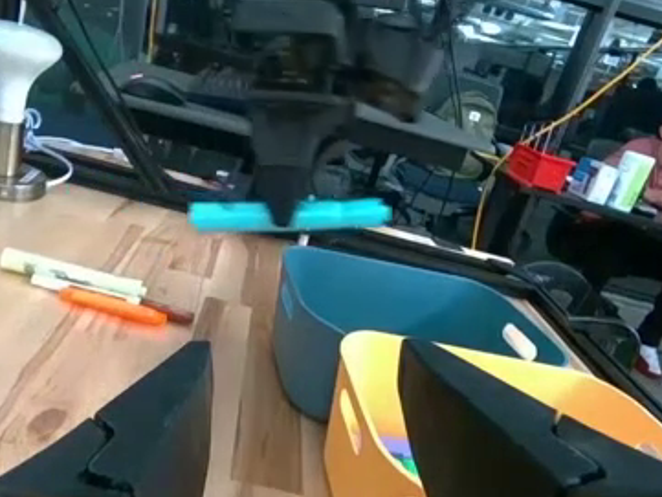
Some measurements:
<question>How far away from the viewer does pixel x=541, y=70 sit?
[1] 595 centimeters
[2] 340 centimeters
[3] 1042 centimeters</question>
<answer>2</answer>
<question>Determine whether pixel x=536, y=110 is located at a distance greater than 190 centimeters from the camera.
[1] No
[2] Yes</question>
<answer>2</answer>
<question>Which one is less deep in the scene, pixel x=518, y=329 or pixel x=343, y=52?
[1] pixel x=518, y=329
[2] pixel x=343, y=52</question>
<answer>2</answer>
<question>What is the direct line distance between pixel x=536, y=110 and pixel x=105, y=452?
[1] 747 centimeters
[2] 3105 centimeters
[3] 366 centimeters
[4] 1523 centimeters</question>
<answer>3</answer>
